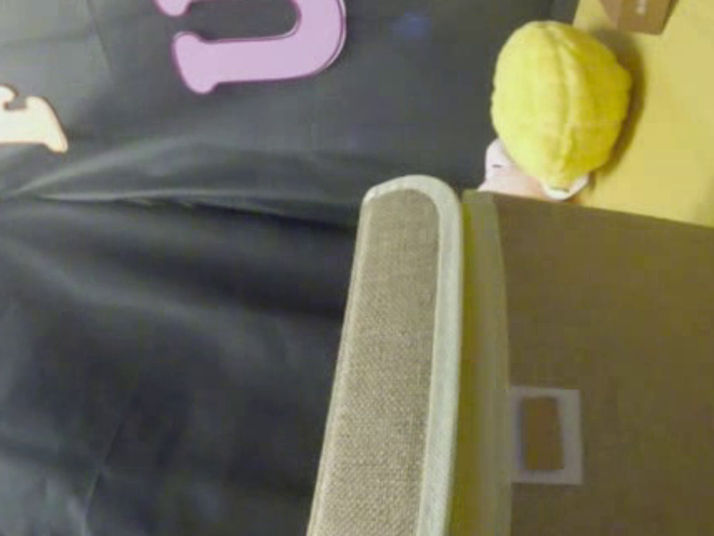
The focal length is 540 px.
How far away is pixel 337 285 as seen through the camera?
100.1cm

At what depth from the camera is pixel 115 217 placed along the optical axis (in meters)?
1.173

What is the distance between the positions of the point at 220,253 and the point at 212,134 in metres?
0.279

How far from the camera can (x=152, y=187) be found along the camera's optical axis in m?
1.193

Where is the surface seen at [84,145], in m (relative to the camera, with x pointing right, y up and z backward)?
(-0.607, 0.339, -1.107)

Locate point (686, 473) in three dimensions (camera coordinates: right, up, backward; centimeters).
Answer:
(12.1, -8.0, -15.8)

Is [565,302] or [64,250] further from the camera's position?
[64,250]

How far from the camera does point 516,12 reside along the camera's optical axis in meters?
0.714

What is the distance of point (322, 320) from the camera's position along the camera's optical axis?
93.7 centimetres

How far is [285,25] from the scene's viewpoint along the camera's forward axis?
2.645ft

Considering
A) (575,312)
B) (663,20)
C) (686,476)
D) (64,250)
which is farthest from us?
(64,250)

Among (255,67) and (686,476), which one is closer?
(686,476)

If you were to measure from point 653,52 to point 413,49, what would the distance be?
498mm

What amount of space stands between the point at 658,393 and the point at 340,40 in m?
0.811

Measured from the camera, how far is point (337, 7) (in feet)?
2.504

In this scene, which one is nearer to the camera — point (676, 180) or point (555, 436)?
point (555, 436)

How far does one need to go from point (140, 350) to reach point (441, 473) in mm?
877

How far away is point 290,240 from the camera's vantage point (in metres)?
1.087

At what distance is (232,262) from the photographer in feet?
3.448

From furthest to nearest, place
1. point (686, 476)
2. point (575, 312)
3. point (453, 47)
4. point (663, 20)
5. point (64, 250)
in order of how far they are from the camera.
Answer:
point (64, 250)
point (453, 47)
point (663, 20)
point (575, 312)
point (686, 476)

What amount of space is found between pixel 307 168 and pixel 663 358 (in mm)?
958

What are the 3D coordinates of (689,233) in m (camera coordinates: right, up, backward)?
(0.172, 0.027, -0.247)

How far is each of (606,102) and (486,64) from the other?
45.1 cm
